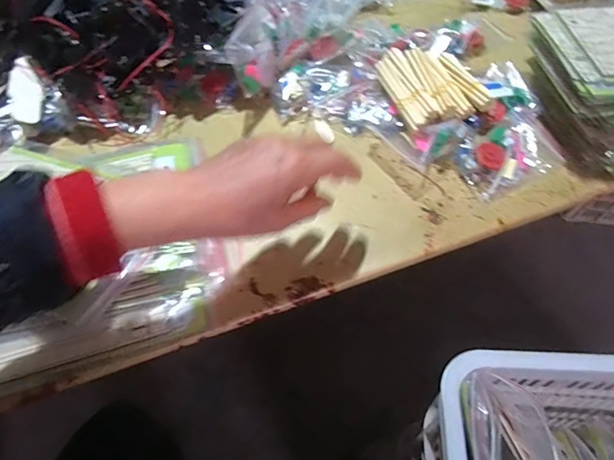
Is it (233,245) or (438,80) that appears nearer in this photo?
(233,245)

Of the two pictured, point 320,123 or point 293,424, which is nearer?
point 320,123

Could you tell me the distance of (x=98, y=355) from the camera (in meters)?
0.36

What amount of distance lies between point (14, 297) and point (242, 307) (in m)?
0.17

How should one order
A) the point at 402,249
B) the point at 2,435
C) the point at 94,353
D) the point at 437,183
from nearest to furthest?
the point at 94,353
the point at 402,249
the point at 437,183
the point at 2,435

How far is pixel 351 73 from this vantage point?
1.674 feet

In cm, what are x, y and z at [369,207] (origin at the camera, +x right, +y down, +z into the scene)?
(6.4, -2.3, 43.7)

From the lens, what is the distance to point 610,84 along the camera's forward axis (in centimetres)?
39.7

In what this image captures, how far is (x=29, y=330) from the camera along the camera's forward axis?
1.195 ft

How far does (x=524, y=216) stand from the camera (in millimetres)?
421

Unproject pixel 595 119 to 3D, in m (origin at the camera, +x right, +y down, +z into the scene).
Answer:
(0.276, -0.106, 0.410)

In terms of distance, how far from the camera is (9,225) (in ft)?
0.78

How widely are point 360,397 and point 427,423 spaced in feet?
1.79

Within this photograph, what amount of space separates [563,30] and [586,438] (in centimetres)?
46.3

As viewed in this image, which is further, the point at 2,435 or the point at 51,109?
the point at 2,435

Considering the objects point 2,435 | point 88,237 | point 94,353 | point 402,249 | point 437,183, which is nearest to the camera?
point 88,237

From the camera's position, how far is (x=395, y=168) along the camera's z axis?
46.5 centimetres

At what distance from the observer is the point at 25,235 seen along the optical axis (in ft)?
0.79

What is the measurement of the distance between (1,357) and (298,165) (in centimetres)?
29.2

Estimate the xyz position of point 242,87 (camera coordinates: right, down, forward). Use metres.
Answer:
(-0.076, -0.169, 0.512)

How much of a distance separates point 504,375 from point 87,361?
1.331 ft

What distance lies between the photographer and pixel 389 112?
0.49 m

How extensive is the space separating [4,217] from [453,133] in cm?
40.9
